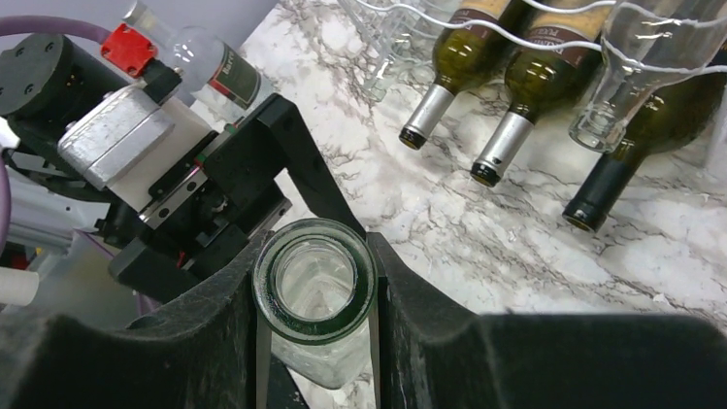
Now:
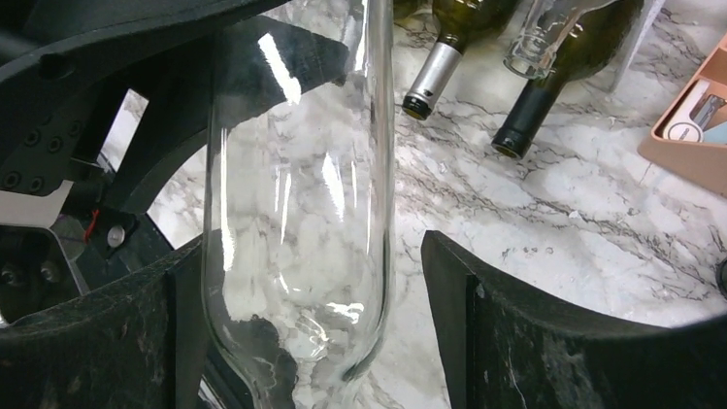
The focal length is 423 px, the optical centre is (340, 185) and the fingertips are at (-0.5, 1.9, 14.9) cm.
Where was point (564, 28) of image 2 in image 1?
[636, 103]
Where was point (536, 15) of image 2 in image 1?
[606, 89]
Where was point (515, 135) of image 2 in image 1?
[588, 208]
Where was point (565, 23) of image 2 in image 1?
[637, 98]
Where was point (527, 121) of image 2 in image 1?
[602, 194]
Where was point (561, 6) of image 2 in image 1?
[633, 81]
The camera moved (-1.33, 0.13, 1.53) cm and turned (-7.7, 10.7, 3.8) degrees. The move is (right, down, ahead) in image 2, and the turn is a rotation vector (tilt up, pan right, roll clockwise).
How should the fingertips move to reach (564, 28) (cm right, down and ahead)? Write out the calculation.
Match in image 1: (636, 103)
Lens distortion: small
With the camera's turn undone = (636, 103) rotated by (7.7, -10.7, -3.8) degrees = (532, 38)
Shift in x = 532 - 564 = -32 px
Pixels from centre = 532 - 340 = 192 px
Depth = (focal length × move right - pixels from centre × move ahead) / shift = (423 × (-1.33) - 192 × 1.53) / (-32) = (-562.59 - 293.76) / (-32) = -856.35 / (-32) = 26.8 cm
Right of the camera ≈ 14.4 cm
Down from the camera ≈ -10.0 cm
From the fingertips = (right, down, depth) - fingertips = (14.4, -10.0, 26.8) - (-0.5, 1.9, 14.9) = (14.9, -11.9, 11.9) cm
If I closed now, would that point be between the fingertips? no
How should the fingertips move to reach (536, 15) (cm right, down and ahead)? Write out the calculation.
Match in image 1: (606, 89)
Lens distortion: small
With the camera's turn undone = (606, 89) rotated by (7.7, -10.7, -3.8) degrees = (506, 24)
Shift in x = 506 - 536 = -30 px
Pixels from centre = 506 - 340 = 166 px
Depth = (focal length × move right - pixels from centre × move ahead) / shift = (423 × (-1.33) - 166 × 1.53) / (-30) = (-562.59 - 253.98) / (-30) = -816.57 / (-30) = 27.2 cm
Right of the camera ≈ 12.8 cm
Down from the camera ≈ -11.1 cm
From the fingertips = (right, down, depth) - fingertips = (12.8, -11.1, 27.2) - (-0.5, 1.9, 14.9) = (13.3, -13.0, 12.3) cm
If I closed now, would that point be between the fingertips? no
